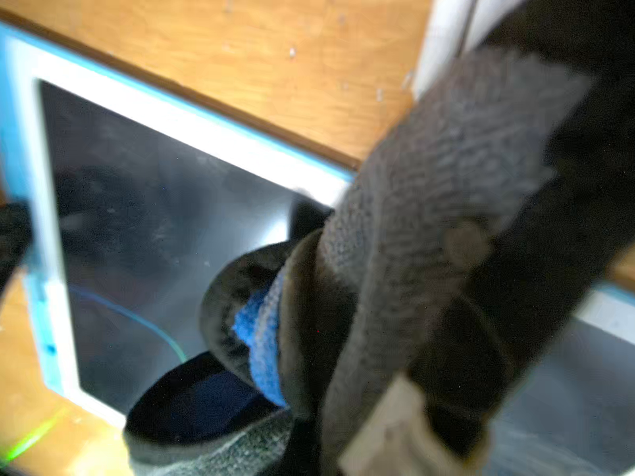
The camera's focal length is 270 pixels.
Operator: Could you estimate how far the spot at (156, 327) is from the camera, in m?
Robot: 0.12 m.
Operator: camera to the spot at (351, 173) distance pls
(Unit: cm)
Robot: 8 cm.
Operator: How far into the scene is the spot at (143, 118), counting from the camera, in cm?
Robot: 9 cm.
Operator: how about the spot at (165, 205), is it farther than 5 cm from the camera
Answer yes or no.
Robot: Yes.
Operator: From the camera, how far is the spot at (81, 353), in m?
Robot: 0.15 m.
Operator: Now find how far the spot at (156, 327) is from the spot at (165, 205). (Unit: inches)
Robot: 2 in.
